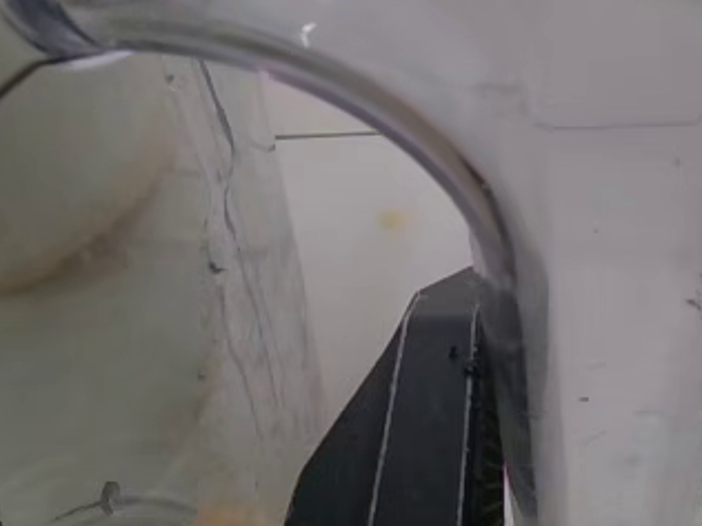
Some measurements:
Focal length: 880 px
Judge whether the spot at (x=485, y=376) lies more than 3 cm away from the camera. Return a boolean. True
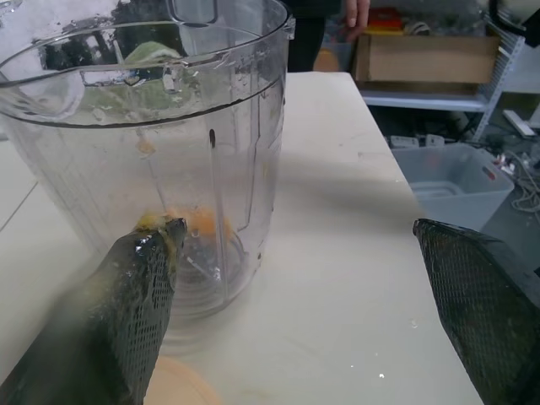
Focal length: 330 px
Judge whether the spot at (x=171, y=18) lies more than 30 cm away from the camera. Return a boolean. False
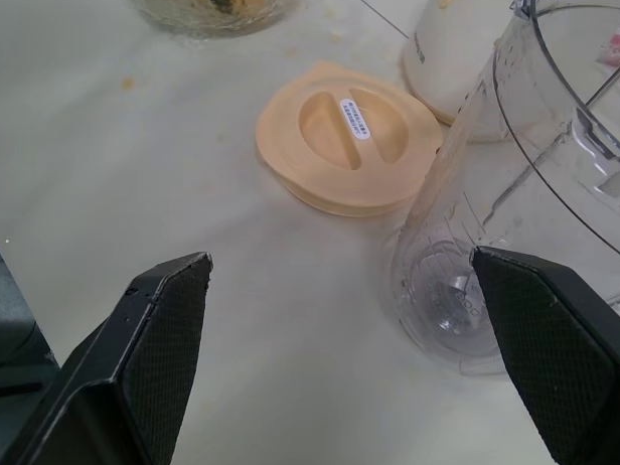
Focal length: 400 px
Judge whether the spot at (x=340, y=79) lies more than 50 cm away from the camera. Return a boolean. False
